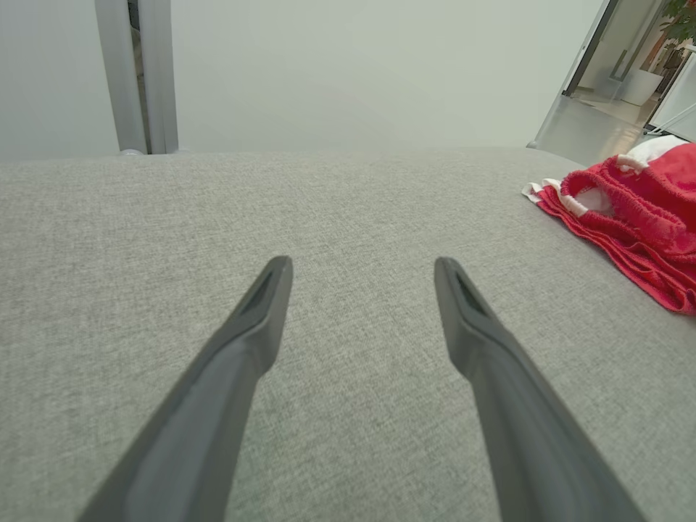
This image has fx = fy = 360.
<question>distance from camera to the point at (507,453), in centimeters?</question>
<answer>Roughly 5.9 centimeters</answer>
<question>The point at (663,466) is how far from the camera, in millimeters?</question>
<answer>Roughly 130 millimeters</answer>
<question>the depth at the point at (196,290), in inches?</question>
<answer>Roughly 5.8 inches</answer>
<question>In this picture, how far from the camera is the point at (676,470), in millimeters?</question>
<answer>Roughly 130 millimeters</answer>
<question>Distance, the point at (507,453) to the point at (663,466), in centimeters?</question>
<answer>Roughly 12.7 centimeters</answer>
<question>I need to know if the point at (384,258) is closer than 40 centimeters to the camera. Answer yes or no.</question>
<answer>Yes</answer>
